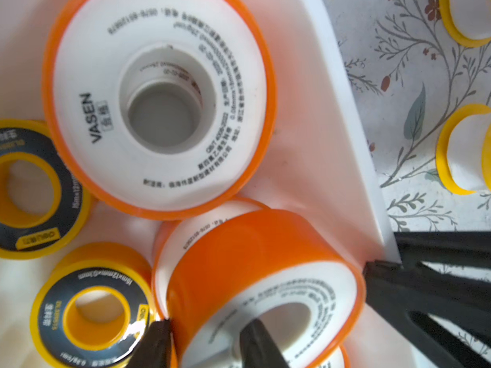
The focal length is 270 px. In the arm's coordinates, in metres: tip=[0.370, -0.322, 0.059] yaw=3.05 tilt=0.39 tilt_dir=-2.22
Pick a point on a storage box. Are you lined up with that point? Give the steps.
Storage box: pixel (333, 83)
Where the gripper would land: (213, 334)
Offset right in the image ≈ 0.036 m
Offset up in the image ≈ 0.081 m
Image right, in the arm's axes = (cos(yaw), sin(yaw)) = (cos(3.05), sin(3.05)) = (-0.996, 0.091)
Image up, in the arm's axes = (-sin(yaw), cos(yaw)) = (-0.091, -0.996)
Move = offset right × image right + offset up × image up = 0.036 × (-0.996, 0.091) + 0.081 × (-0.091, -0.996) = (-0.043, -0.077) m
Target = tip + move = (0.370, -0.322) + (-0.043, -0.077) = (0.327, -0.399) m
Length of the move = √((-0.043)² + (-0.077)²) = 0.088 m
Lined up (within 0.02 m)? 0.088 ≥ 0.02, so no
